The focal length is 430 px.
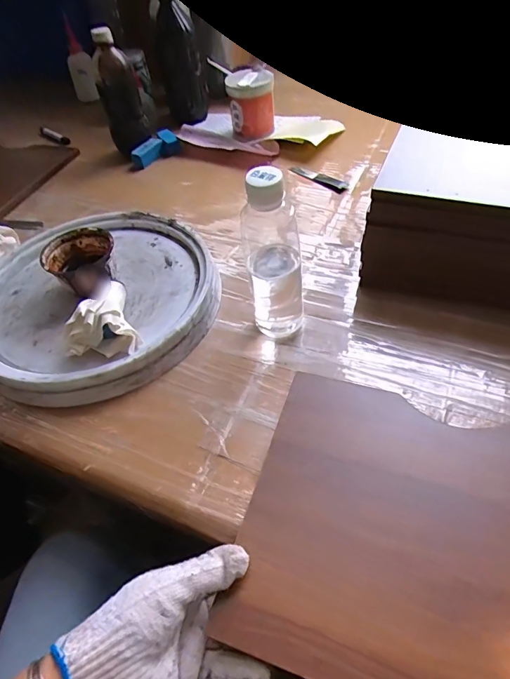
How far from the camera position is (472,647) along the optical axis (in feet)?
0.933

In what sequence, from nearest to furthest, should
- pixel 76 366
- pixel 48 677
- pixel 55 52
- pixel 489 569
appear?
pixel 48 677, pixel 489 569, pixel 76 366, pixel 55 52

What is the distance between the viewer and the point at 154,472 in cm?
39.4

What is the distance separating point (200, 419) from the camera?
42.3cm

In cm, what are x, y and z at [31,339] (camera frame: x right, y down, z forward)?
(-24.9, 0.0, 48.5)

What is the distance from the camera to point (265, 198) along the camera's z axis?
0.359 m

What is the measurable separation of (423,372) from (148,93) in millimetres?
809

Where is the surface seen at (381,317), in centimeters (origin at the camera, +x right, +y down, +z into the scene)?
(14.6, -2.5, 50.0)

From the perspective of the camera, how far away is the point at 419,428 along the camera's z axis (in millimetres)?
394

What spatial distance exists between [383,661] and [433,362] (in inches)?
10.46

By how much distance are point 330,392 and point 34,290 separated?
1.286ft

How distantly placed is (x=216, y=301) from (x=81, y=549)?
31.1 cm

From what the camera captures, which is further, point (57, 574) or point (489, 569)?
point (57, 574)

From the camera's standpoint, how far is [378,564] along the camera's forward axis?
0.330m

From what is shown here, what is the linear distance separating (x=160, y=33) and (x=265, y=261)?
626 millimetres

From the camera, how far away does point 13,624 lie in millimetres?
432

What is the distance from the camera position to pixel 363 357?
458mm

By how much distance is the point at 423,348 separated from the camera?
46.1 cm

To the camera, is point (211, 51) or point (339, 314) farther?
point (211, 51)

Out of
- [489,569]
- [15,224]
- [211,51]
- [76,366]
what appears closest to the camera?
[489,569]

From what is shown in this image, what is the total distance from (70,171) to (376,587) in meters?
0.779

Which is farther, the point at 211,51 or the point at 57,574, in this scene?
the point at 211,51

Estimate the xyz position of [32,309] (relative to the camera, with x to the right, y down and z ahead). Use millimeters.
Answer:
(-269, -36, 527)
